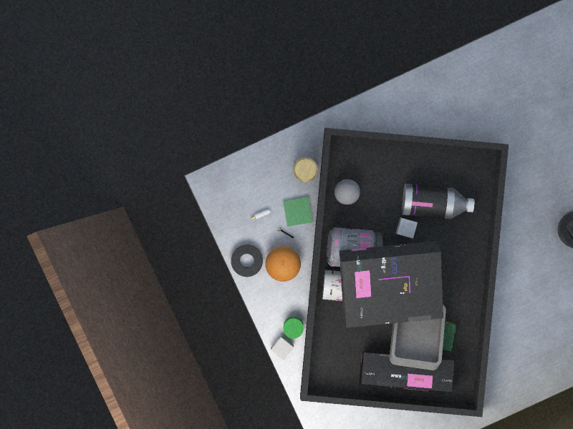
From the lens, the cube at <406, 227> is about 3.0 meters away.
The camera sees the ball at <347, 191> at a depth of 2.9 meters.
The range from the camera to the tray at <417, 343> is 3.0 meters.
